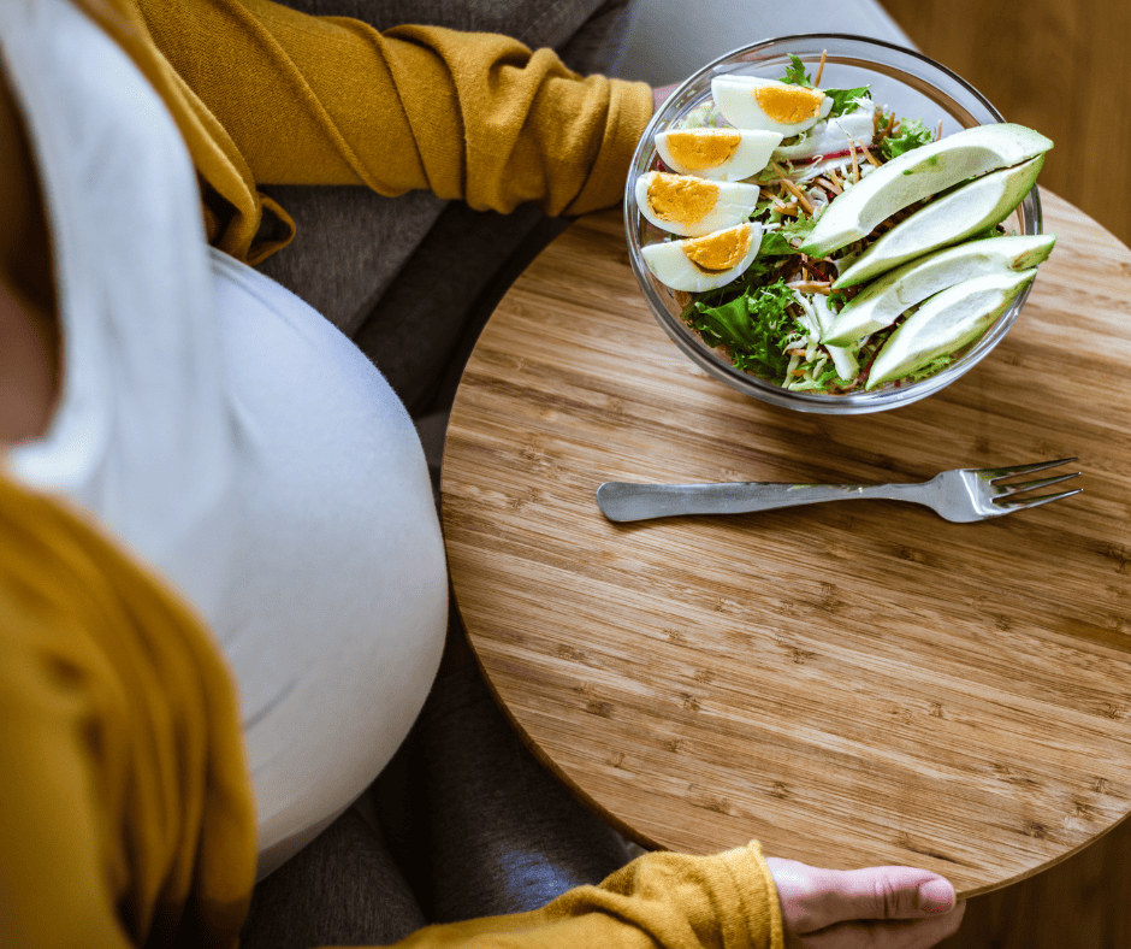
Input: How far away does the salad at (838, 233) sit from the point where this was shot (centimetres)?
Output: 35.5
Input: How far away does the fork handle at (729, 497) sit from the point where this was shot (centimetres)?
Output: 38.1
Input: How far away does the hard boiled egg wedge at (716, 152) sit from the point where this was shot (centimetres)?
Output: 37.5
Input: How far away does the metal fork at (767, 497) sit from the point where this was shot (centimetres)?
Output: 38.0
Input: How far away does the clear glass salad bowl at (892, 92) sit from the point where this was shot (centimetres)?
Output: 41.4
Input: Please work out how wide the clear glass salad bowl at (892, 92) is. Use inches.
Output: 6.7
